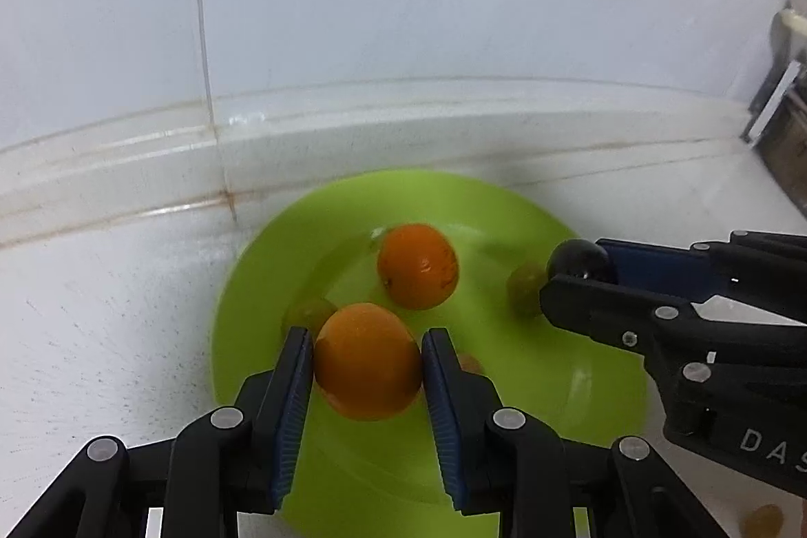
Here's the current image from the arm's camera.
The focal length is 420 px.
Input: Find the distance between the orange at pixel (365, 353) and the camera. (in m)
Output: Looks like 0.11m.
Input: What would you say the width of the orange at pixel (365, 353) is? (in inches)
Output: The orange at pixel (365, 353): about 1in.
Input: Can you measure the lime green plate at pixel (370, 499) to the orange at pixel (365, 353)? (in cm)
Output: Just about 8cm.
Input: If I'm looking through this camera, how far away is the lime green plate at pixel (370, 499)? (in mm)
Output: I'd say 144mm.
